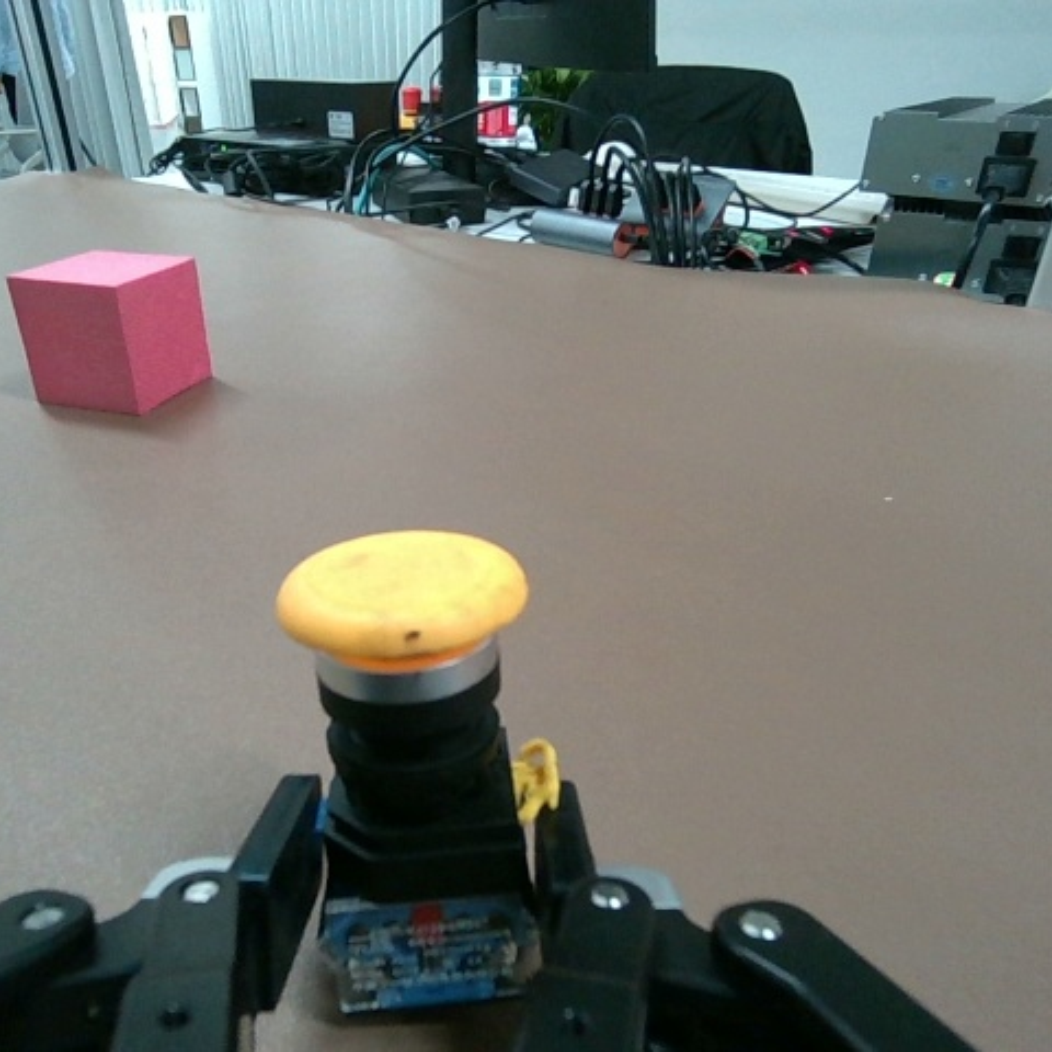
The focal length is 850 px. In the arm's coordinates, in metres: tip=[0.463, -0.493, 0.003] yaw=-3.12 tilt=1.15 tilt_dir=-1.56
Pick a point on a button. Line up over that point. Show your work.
Button: at (402, 605)
Spot straight below the gripper: (427, 856)
Offset right in the picture ≈ -0.001 m
Offset up in the picture ≈ -0.012 m (measured parallel to the ground, though from here the point appears above the landing spot)
Picture right, in the arm's axes = (cos(yaw), sin(yaw)) = (cos(-3.12), sin(-3.12)) = (-1.000, -0.022)
Picture up, in the arm's axes = (-sin(yaw), cos(yaw)) = (0.022, -1.000)
Move = offset right × picture right + offset up × picture up = -0.001 × (-1.000, -0.022) + (-0.012) × (0.022, -1.000) = (0.001, 0.012) m
Target = tip + move = (0.463, -0.493) + (0.001, 0.012) = (0.464, -0.481) m
Distance to move = √(0.001² + 0.012²) = 0.012 m
Lined up before moving (within 0.02 m)? 0.012 < 0.02, so yes
